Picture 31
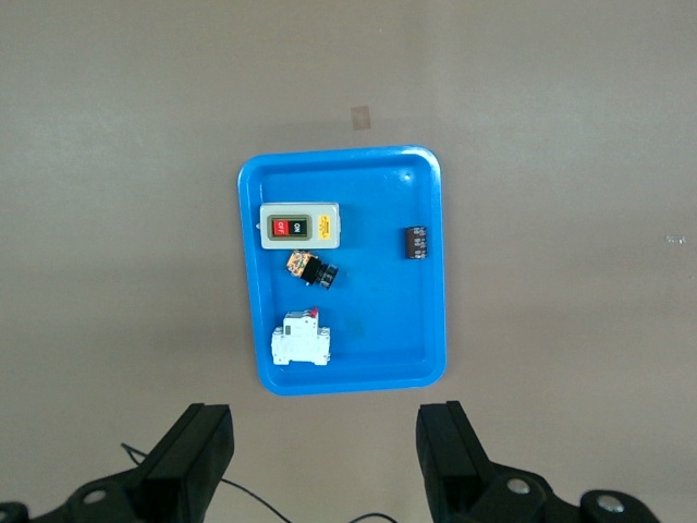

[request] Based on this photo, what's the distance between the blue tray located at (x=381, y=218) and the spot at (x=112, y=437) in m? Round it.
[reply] 0.52 meters
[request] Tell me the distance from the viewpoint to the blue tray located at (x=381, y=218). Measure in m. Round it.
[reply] 0.58 meters
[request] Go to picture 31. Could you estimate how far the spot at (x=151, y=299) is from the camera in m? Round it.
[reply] 0.60 meters
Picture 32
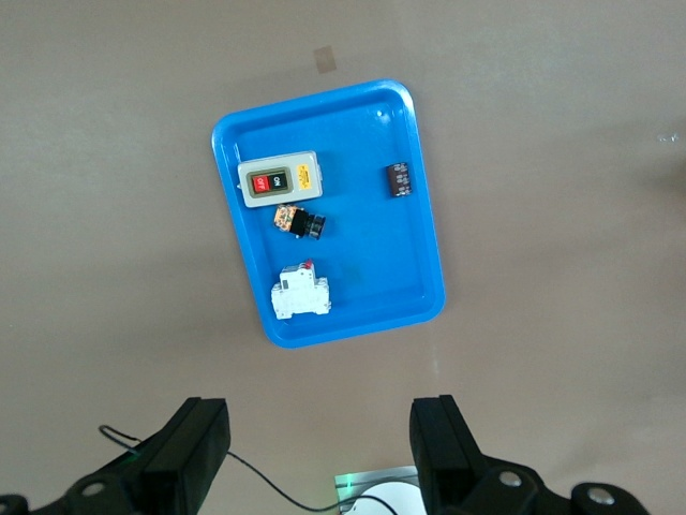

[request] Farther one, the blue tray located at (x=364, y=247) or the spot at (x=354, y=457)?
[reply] the spot at (x=354, y=457)
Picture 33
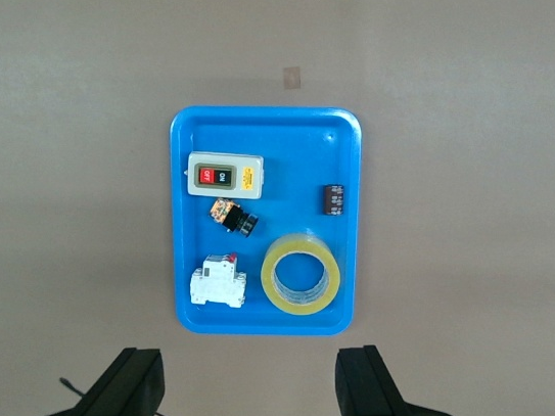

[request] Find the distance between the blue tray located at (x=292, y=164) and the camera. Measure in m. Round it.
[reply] 0.57 meters
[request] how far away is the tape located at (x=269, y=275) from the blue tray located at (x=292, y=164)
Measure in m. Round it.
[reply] 0.16 meters
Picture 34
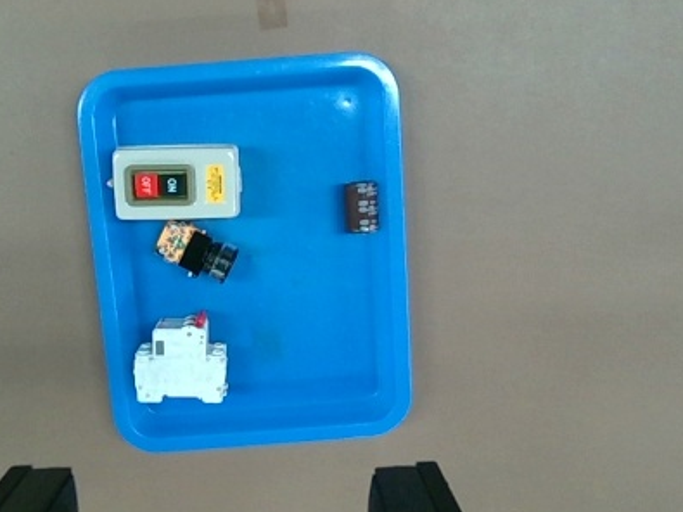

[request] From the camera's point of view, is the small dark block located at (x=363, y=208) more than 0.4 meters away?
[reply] yes
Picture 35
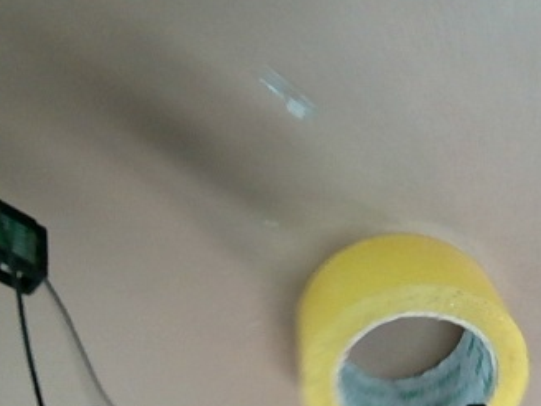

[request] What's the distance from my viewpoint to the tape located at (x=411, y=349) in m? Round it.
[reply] 0.35 meters
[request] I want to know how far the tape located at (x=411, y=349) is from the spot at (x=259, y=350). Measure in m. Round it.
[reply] 0.08 meters
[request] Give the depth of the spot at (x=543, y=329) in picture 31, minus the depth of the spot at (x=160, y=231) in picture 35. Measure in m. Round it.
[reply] 0.29 meters
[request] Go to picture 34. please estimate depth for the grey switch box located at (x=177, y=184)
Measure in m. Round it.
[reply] 0.51 meters
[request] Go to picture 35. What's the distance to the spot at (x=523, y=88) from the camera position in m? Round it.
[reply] 0.29 meters
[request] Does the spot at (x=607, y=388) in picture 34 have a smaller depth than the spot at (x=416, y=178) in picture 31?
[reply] no
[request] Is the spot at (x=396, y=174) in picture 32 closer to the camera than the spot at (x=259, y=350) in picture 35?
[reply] no
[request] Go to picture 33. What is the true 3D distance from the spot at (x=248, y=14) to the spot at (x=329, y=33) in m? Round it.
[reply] 0.11 meters
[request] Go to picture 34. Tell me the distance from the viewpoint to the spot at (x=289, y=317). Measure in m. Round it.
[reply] 0.60 meters
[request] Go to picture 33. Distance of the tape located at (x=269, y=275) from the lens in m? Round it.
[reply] 0.55 meters
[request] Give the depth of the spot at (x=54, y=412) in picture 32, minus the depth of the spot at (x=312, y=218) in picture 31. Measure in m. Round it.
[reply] 0.14 meters
